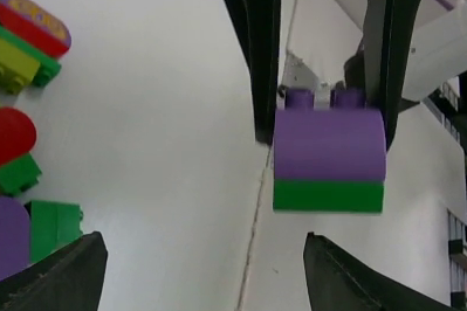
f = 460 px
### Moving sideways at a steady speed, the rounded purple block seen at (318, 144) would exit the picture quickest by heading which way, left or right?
right

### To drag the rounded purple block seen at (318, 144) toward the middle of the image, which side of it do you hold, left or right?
left

